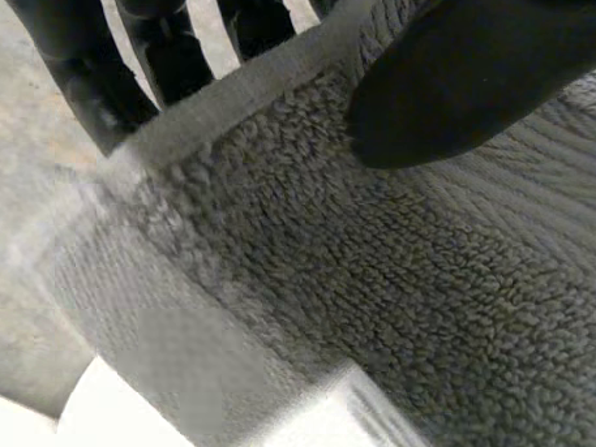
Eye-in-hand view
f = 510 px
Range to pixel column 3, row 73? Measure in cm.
51.2 cm
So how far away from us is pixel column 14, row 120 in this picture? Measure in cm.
52.3 cm
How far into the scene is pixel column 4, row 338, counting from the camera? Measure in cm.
55.9 cm
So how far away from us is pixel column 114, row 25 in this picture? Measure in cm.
54.1 cm
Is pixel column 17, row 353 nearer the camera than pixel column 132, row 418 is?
No
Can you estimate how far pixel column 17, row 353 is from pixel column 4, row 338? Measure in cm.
2.3 cm
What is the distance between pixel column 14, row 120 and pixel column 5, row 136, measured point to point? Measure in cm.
1.8 cm
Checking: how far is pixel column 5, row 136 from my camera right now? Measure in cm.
52.3 cm
